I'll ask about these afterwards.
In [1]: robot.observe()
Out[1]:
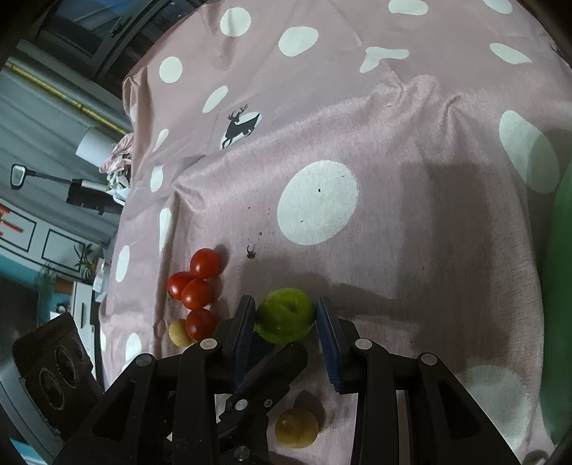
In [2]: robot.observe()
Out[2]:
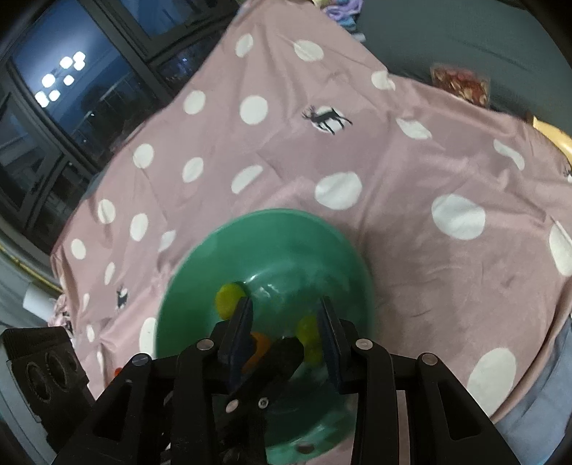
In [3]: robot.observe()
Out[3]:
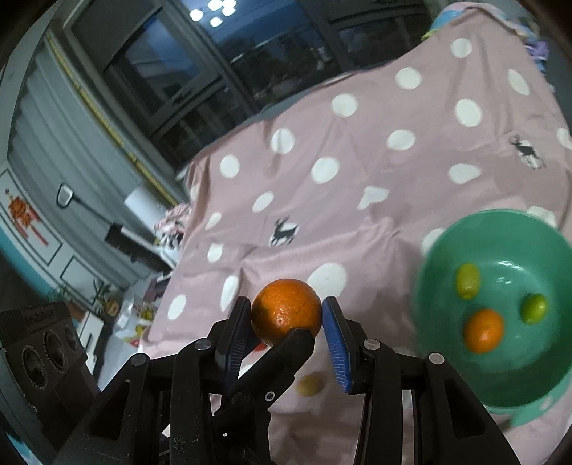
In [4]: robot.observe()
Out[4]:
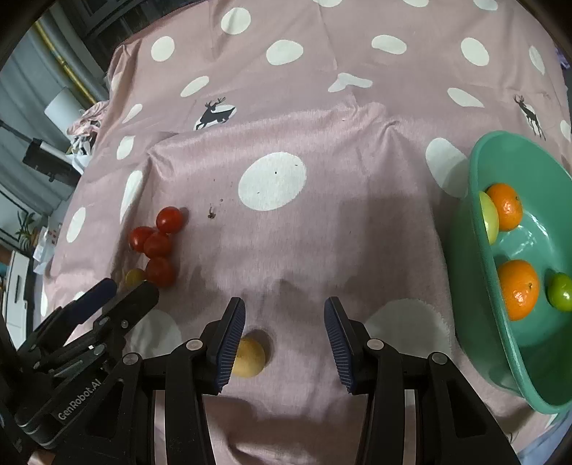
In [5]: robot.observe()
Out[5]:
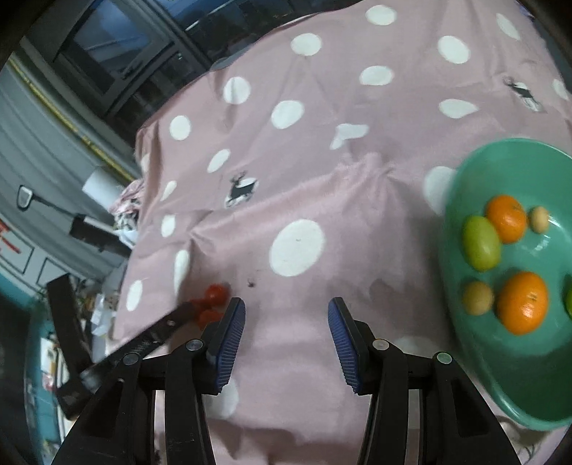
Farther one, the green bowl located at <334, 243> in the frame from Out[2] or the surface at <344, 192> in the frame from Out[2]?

The surface at <344, 192> in the frame from Out[2]

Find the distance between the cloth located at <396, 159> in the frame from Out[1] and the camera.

~13.5cm

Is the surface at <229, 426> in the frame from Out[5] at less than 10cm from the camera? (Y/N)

N

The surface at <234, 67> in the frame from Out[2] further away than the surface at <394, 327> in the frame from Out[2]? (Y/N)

Y

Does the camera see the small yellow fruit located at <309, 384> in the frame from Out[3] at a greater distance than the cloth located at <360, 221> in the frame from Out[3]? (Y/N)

N

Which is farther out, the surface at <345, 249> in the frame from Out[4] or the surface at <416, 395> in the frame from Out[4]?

The surface at <345, 249> in the frame from Out[4]

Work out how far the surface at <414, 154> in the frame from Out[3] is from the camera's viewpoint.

~39.3cm

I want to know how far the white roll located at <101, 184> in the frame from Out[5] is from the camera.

~81.8cm

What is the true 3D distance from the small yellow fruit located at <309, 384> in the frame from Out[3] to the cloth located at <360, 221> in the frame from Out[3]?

~23.9cm

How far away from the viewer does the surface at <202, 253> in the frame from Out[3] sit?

~57.9cm

